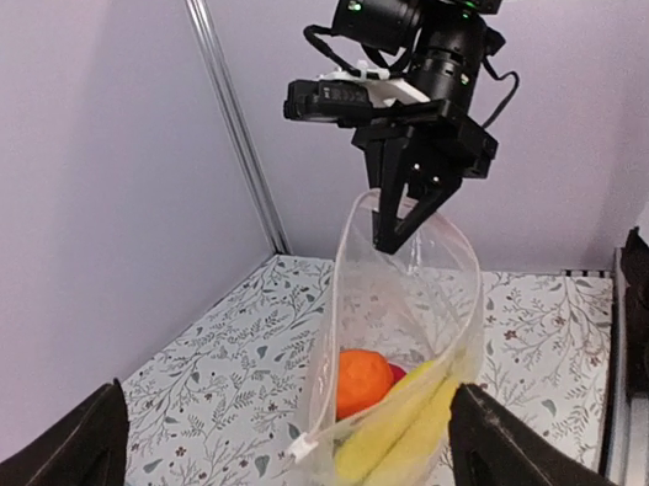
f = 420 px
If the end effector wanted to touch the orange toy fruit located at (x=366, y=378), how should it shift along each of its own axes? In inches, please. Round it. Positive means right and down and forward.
(3, 8, 7)
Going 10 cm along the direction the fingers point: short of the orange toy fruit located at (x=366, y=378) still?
yes
